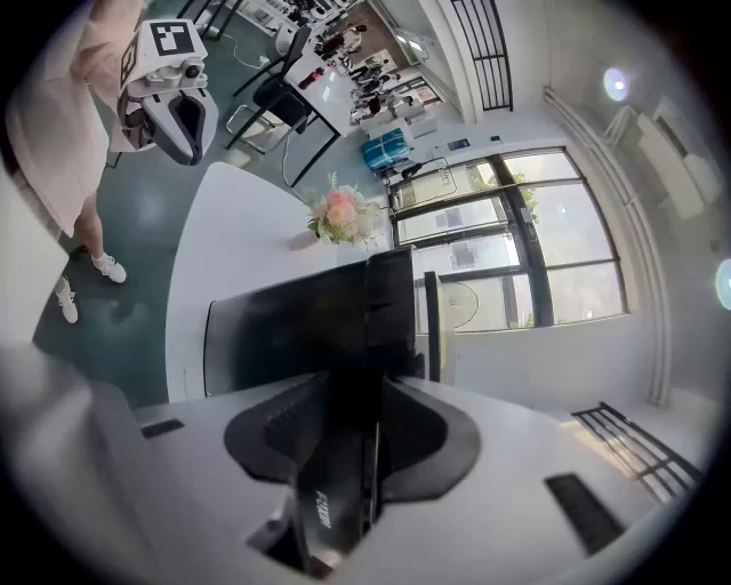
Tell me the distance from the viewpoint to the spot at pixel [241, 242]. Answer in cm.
44.8 cm.
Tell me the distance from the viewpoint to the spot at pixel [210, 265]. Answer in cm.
37.3 cm.
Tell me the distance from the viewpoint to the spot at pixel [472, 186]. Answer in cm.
280.6 cm.
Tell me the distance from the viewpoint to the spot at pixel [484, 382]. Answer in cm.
207.6 cm.
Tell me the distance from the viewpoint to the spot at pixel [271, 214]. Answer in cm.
53.6 cm.
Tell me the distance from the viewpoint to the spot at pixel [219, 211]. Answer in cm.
39.1 cm.
